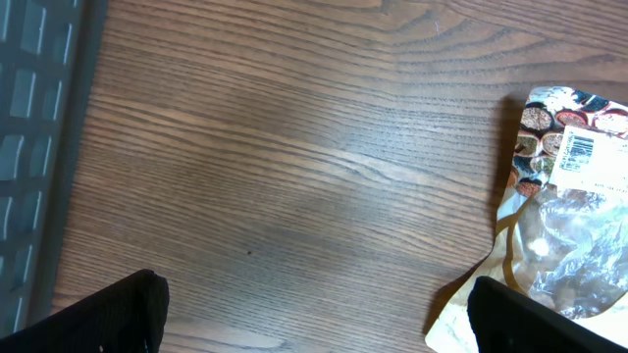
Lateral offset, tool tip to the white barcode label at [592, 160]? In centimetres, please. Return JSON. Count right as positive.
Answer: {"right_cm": 18.2}
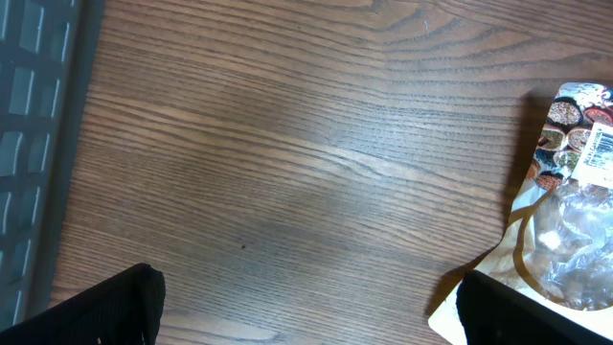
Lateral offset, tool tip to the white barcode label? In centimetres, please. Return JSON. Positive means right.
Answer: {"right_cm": 18.9}
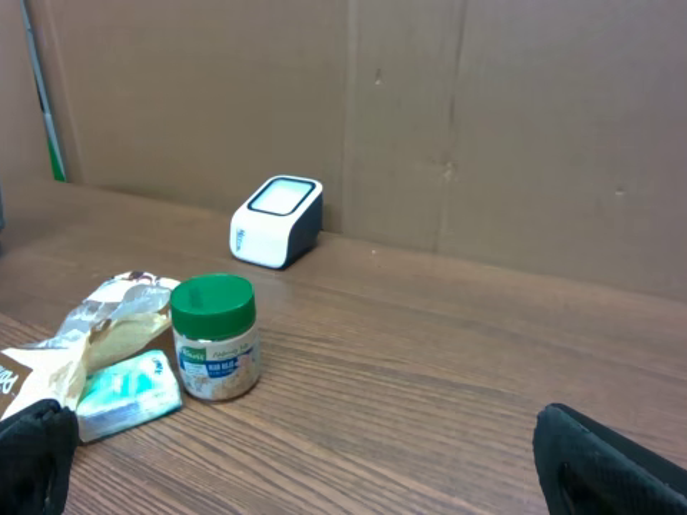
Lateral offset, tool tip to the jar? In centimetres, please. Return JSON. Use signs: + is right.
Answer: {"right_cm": -7.5}
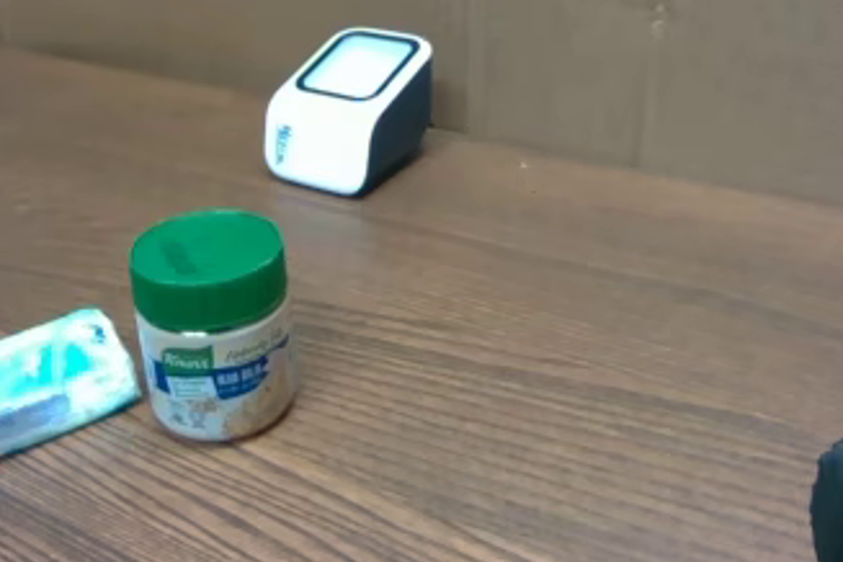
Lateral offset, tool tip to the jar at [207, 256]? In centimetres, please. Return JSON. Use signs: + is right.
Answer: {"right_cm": -9.0}
